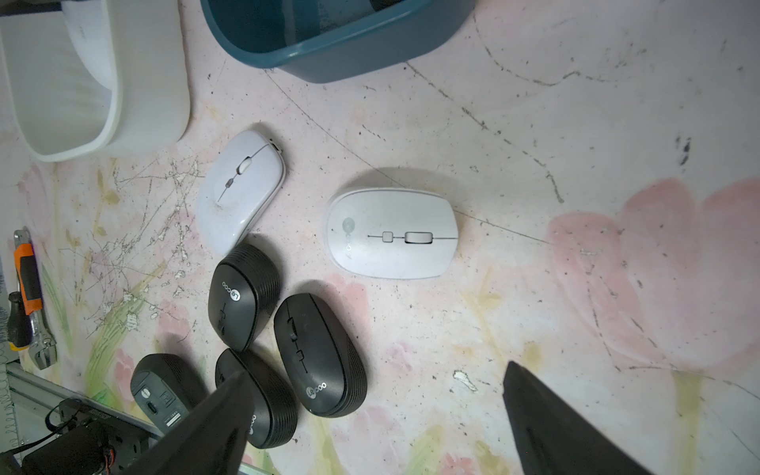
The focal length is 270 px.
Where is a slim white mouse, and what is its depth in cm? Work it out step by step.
Location: (392, 233)
Endpoints: (325, 231), (458, 235)
Apparent span = √((458 - 325)² + (235 - 231)²) = 133 px
Real span ≈ 8.7 cm
Depth = focal length × real span / apparent span = 270 × 8.7 / 133 = 17.7 cm
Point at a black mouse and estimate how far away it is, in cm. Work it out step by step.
Location: (320, 355)
Endpoints: (285, 369), (351, 341)
Apparent span = √((351 - 285)² + (369 - 341)²) = 72 px
Real span ≈ 5.7 cm
Depth = focal length × real span / apparent span = 270 × 5.7 / 72 = 21.4 cm
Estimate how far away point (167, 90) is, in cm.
23.1
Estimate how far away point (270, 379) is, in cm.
24.0
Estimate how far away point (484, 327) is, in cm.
18.1
